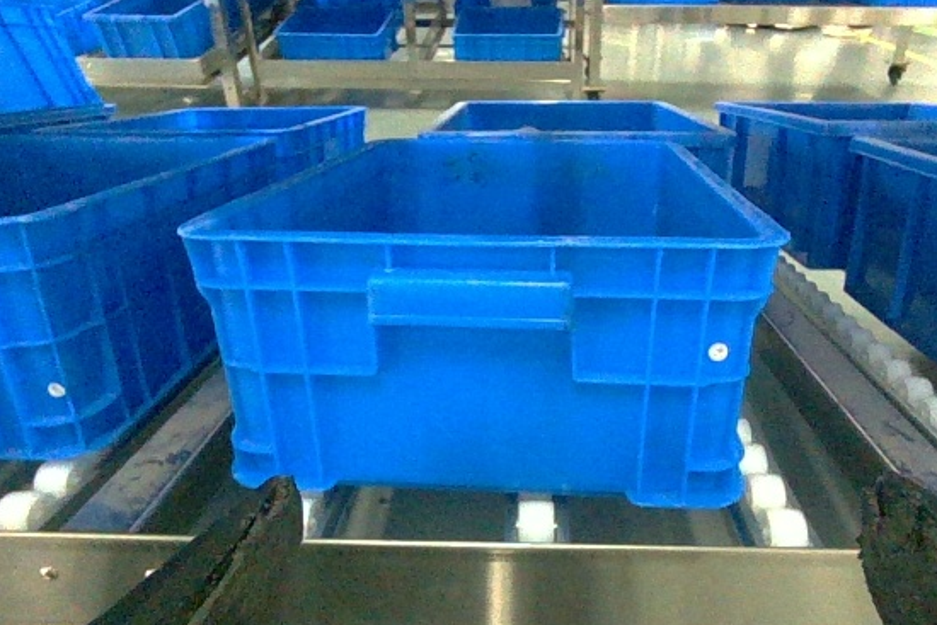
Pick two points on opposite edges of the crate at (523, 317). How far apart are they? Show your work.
True size ≈ 28.8 cm
Opposite edges: (210, 303), (751, 328)
Size in the image = √((751 − 210)² + (328 − 303)²) = 542 px
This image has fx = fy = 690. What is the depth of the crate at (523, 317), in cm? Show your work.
Distance from the camera = focal length × true size ÷ size in the image = 690 × 28.8 ÷ 542 = 36.7 cm
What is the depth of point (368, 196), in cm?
67.2
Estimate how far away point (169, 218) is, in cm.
53.1
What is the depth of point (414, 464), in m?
0.40
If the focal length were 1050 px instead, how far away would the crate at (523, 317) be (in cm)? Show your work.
Distance from the camera = focal length × true size ÷ size in the image = 1050 × 28.8 ÷ 542 = 55.8 cm
